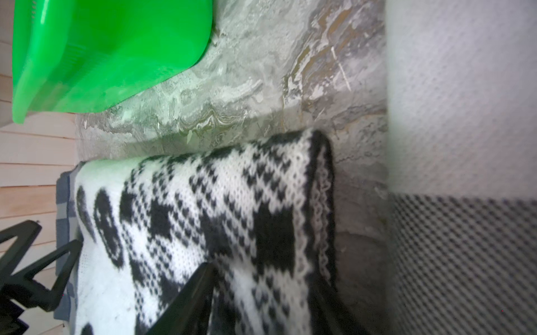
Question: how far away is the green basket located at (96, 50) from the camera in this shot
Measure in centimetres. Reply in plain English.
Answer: Roughly 12.0 centimetres from the viewpoint.

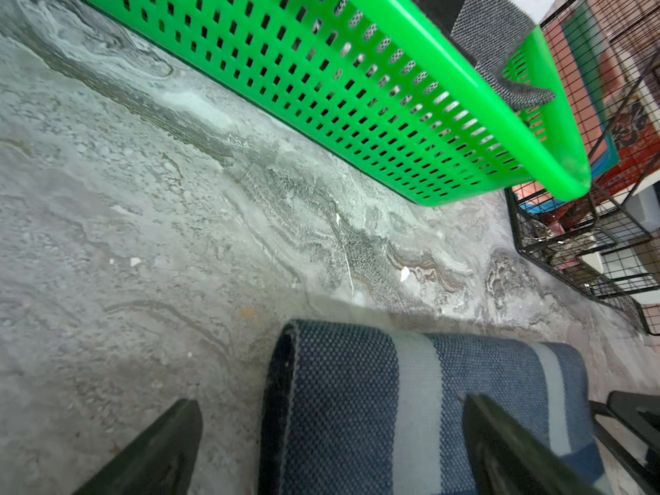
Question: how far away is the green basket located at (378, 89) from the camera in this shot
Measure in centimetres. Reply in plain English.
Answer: Roughly 13.5 centimetres from the viewpoint.

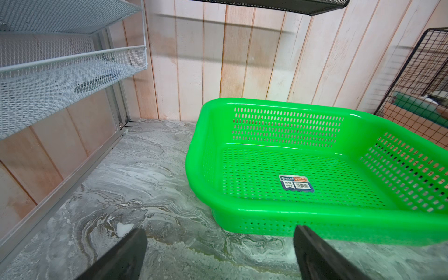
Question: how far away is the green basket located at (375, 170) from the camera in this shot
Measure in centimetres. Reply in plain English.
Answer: Roughly 29.8 centimetres from the viewpoint.

